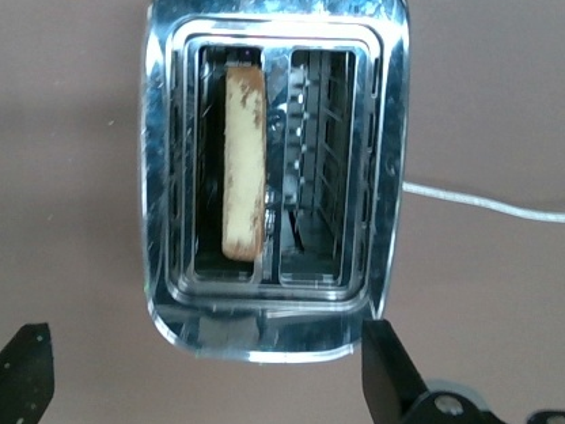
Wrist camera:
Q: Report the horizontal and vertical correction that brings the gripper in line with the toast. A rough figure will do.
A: right by 12 mm, up by 33 mm
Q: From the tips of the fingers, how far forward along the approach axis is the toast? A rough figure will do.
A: 105 mm
